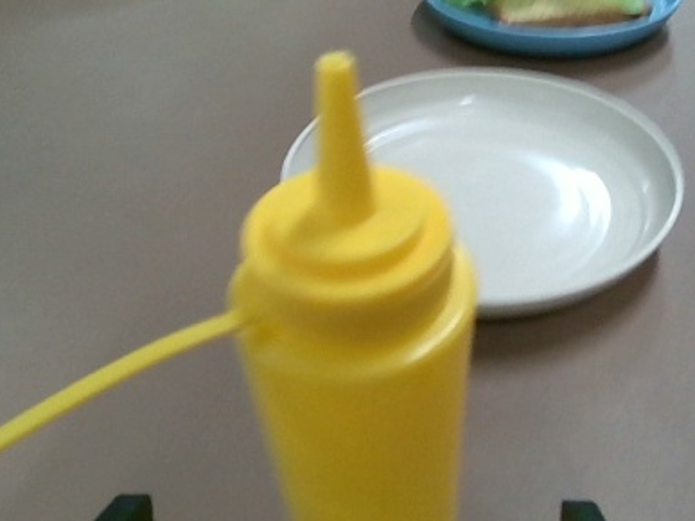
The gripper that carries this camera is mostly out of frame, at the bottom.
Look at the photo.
range to the yellow squeeze bottle near column 354, row 284 from gripper tips - 7.5 centimeters
